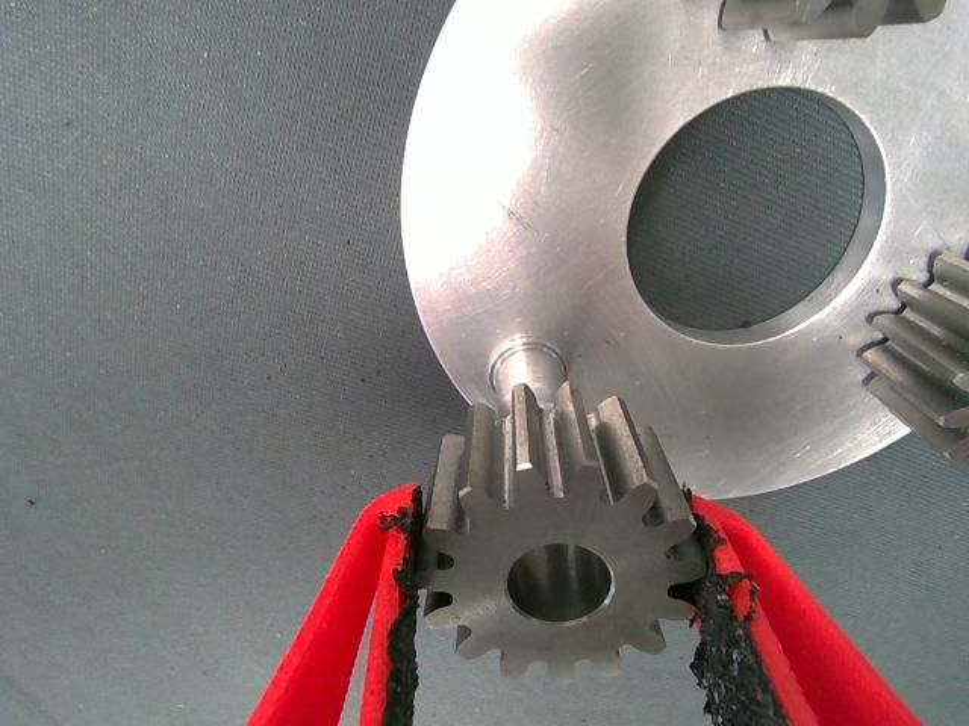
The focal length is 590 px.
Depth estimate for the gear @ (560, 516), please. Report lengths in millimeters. Close to 78 mm.
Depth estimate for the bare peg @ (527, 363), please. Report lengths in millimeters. Close to 124 mm.
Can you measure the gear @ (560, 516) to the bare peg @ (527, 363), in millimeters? Around 50 mm, point to point.
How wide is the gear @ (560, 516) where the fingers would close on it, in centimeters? Roughly 3.9 cm.
